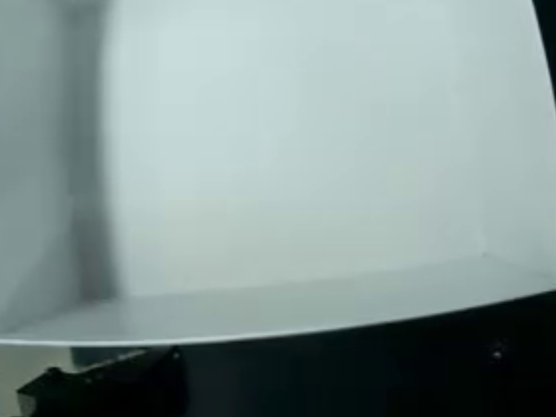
Say whether pixel [208, 184] sits closer to the lens than pixel [411, 286] does. Answer in JSON. Answer: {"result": false}
does the white box near [266, 98] exceed 50 centimeters in distance from the camera
Answer in JSON. Answer: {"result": false}
Pixel [94, 138]: more than 20 centimeters from the lens or not? Answer in JSON. Answer: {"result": true}
Tell me how far into the scene pixel [4, 246] sits, measured from the camera. (Unit: cm) Answer in JSON. Answer: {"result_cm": 27.3}
Determine whether pixel [110, 94] is positioned at a distance of less than 80 centimeters from the camera. Answer in JSON. Answer: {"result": true}
Let me know the depth of pixel [88, 202]. (Unit: cm) Answer in JSON. Answer: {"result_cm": 36.8}
Camera distance of pixel [279, 414] (cm)? Answer in JSON. Answer: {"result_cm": 35.1}
